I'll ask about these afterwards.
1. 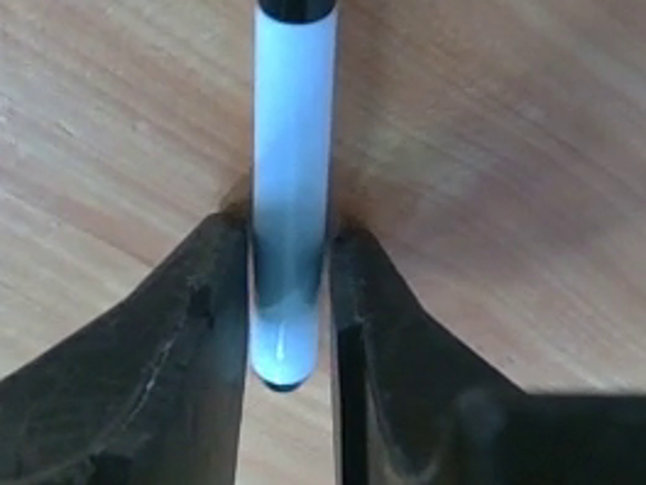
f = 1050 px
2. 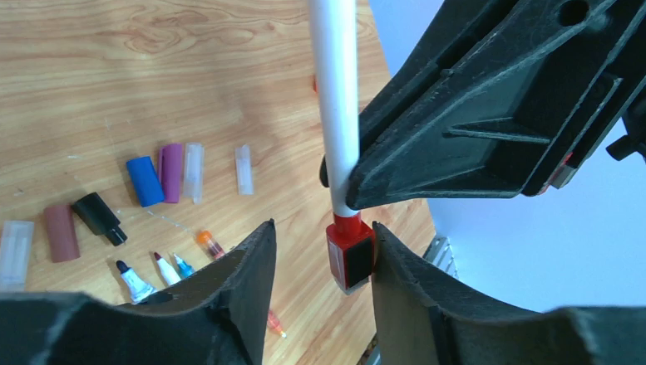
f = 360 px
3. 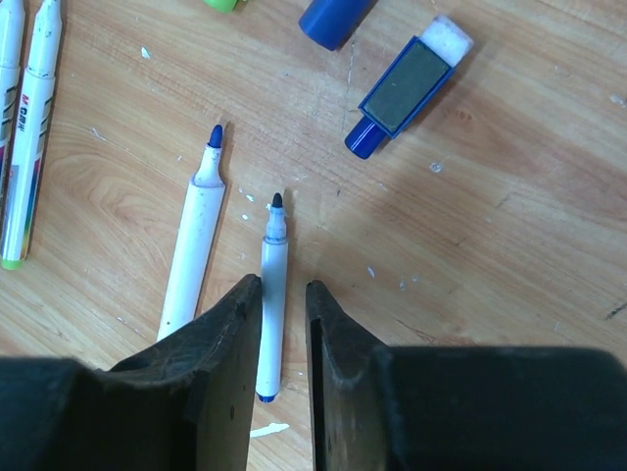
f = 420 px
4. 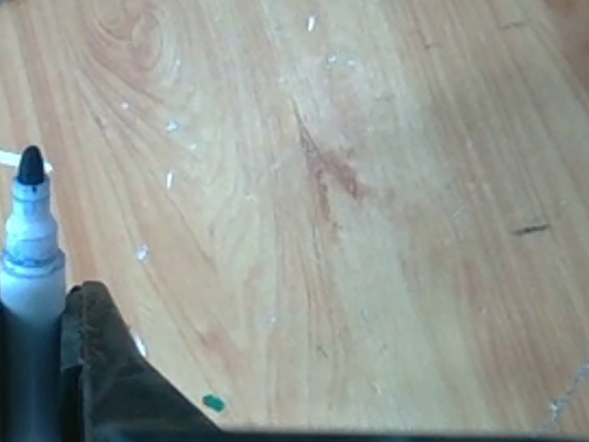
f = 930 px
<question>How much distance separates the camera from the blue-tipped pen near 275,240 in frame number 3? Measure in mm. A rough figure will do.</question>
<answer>144</answer>
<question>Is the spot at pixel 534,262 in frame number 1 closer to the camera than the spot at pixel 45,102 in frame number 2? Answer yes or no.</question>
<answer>Yes</answer>
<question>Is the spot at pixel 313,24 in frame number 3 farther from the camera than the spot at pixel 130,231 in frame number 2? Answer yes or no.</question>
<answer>No</answer>
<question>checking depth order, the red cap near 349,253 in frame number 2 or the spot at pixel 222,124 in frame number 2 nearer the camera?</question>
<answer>red cap near 349,253 in frame number 2</answer>
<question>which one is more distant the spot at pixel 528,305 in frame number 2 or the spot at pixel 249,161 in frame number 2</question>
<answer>spot at pixel 528,305 in frame number 2</answer>
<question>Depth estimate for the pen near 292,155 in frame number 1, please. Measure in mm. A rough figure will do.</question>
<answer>129</answer>
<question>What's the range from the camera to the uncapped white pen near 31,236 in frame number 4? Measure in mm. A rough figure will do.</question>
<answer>117</answer>
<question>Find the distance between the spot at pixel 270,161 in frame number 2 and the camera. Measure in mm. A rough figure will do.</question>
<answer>336</answer>
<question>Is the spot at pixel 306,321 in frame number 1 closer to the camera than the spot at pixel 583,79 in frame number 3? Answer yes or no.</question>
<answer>No</answer>
